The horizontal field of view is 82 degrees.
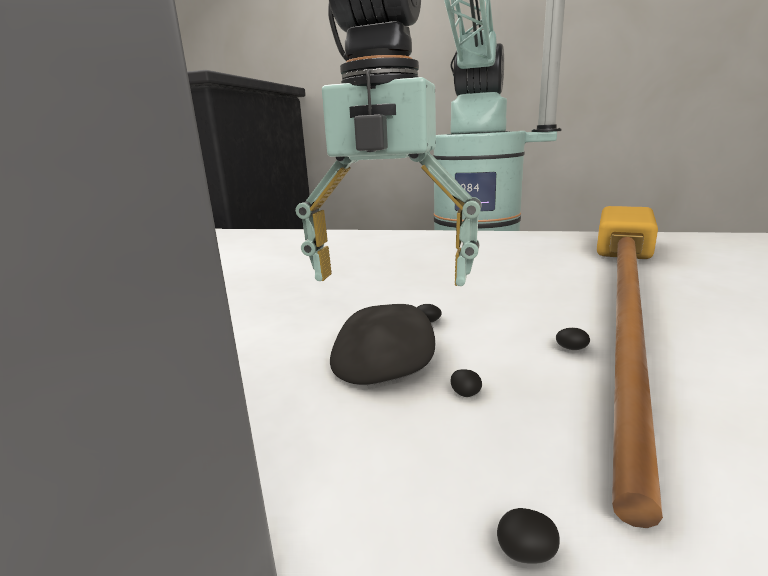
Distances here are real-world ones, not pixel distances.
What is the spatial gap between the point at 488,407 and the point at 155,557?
354 millimetres

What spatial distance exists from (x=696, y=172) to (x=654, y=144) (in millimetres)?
213

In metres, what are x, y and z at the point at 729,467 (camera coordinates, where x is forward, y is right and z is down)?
(0.373, 0.293, 0.152)

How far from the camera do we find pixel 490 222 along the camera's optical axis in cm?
138.0

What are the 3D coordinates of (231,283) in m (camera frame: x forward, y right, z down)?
(0.917, -0.318, -0.009)

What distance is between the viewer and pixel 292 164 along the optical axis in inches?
80.77

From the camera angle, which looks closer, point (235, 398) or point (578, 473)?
point (235, 398)

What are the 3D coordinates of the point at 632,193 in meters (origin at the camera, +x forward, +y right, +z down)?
(1.953, 1.104, -0.420)

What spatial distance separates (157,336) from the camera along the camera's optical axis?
178 millimetres

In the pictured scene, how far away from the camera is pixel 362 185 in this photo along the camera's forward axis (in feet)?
7.381

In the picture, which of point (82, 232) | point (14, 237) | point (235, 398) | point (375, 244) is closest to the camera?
point (14, 237)

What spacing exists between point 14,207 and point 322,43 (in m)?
2.256

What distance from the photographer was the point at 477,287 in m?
0.823

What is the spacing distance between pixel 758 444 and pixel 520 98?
6.050 feet

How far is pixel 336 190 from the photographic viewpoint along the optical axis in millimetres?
2294

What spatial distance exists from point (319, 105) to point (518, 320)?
6.060ft

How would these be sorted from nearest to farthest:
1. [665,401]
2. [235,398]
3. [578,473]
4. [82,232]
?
1. [82,232]
2. [235,398]
3. [578,473]
4. [665,401]

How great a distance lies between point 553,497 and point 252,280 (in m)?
0.734

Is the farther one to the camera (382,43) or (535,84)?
(535,84)

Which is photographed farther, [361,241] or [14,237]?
[361,241]

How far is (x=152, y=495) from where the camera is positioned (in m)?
0.179

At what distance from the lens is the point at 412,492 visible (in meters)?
0.364

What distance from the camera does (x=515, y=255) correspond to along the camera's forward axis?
3.324 ft
